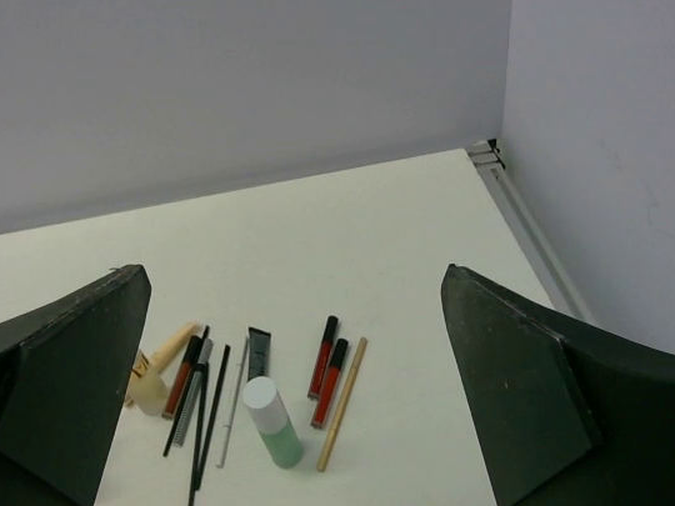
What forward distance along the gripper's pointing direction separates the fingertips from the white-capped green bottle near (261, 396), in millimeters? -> Around 66 mm to go.
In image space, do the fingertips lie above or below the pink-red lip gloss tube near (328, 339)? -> In the image, the fingertips are above the pink-red lip gloss tube near (328, 339).
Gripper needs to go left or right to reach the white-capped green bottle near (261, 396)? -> Pretty sure it's left.
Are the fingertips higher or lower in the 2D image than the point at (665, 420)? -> The fingertips are higher in the 2D image.
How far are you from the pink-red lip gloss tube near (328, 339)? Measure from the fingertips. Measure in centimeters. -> Looks like 43.7 cm.
